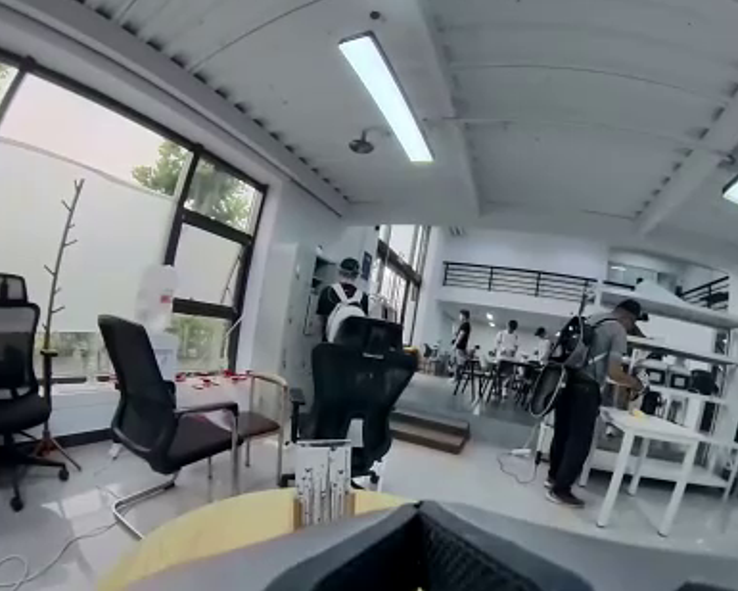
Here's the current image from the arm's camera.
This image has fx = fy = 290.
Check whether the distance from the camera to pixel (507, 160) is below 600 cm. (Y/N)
Y
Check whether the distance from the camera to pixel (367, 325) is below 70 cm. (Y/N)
N
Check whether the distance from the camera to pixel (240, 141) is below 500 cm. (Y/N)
Y
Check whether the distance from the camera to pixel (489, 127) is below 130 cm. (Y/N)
N
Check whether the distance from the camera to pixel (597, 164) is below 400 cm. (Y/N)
Y
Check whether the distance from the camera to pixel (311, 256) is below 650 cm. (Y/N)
Y
